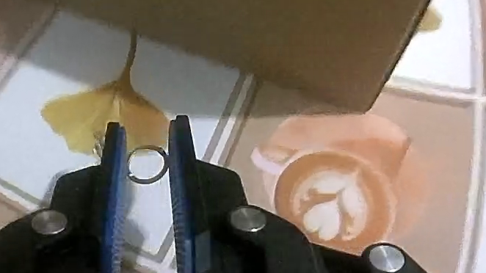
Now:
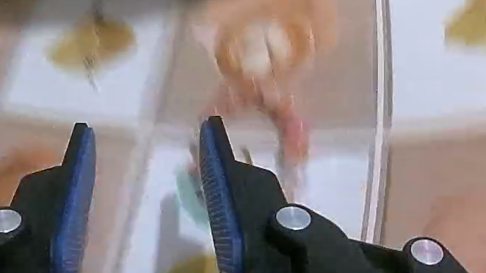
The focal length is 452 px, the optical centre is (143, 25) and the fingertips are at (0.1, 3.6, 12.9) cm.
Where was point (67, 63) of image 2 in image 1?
[70, 131]
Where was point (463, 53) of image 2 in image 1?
out of view
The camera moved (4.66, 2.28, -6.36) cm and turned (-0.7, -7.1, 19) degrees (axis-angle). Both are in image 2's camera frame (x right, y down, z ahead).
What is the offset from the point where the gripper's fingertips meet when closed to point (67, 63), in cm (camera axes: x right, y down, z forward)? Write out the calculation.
Match in image 1: (70, 131)
Lens distortion: small
Without the rotation = (70, 131) rotated by (0.7, 7.1, -19) degrees = (163, 133)
Disparity in x = 163 − 67 = 96 px
Pixels from centre = 163 − 143 = 20 px
Depth = (focal length × move right − pixels from centre × move ahead) ÷ disparity = (452 × 4.66 − 20 × (-6.36)) ÷ 96 = (2106.32 − (-127.2)) ÷ 96 = 2233.52 ÷ 96 = 23.3 cm
Right of the camera = (x − centre x) × depth ÷ focal length = (67 − 143) × 23.3 ÷ 452 = -3.9 cm
Down from the camera = (y − centre y) × depth ÷ focal length = (63 − 25) × 23.3 ÷ 452 = 2.0 cm
From the fingertips = (right, down, depth) − fingertips = (-3.9, 2.0, 23.3) − (0.1, 3.6, 12.9) = (-4.0, -1.6, 10.4) cm
Between the fingers? no
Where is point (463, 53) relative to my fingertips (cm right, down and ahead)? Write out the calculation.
Match in image 1: out of view, so can't triangulate
Estimated depth ≈ 13.5 cm
Right of the camera ≈ 11.7 cm
Down from the camera ≈ 1.0 cm
From the fingertips = (right, down, depth) − fingertips = (11.7, 1.0, 13.5) − (0.1, 3.6, 12.9) = (11.6, -2.6, 0.6) cm
Between the fingers? no
